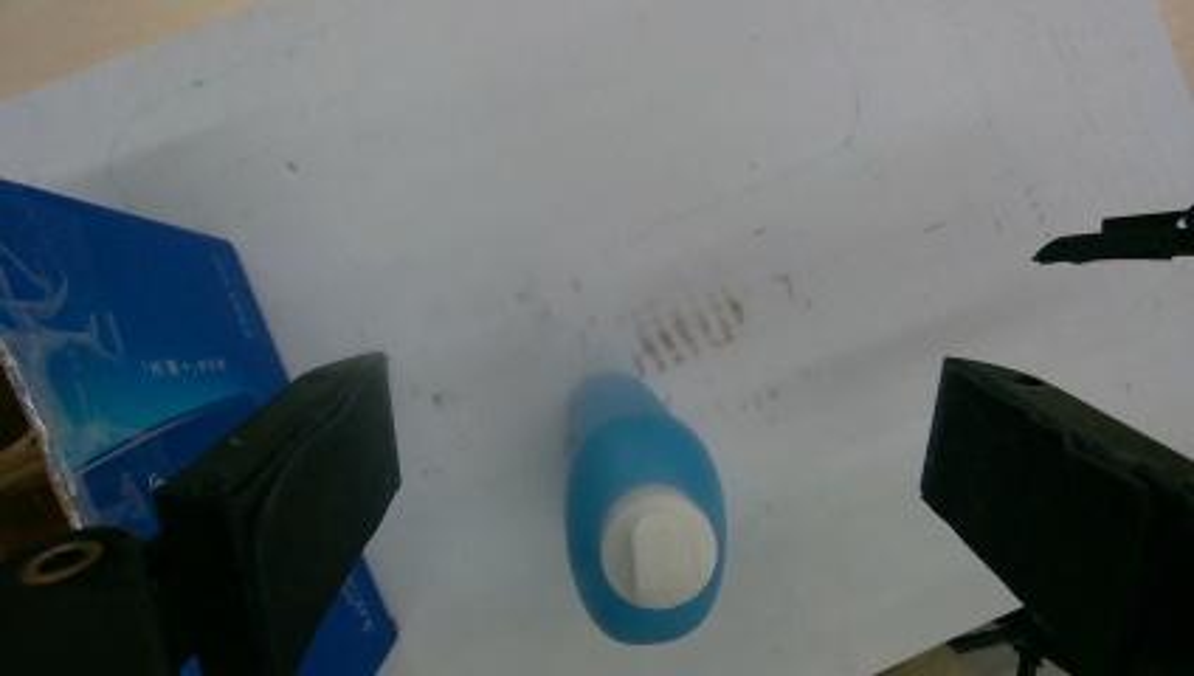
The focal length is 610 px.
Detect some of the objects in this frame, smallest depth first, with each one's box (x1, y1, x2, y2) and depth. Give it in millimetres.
1. blue bottle: [566, 375, 727, 645], 171 mm
2. blue cardboard box: [0, 180, 397, 676], 232 mm

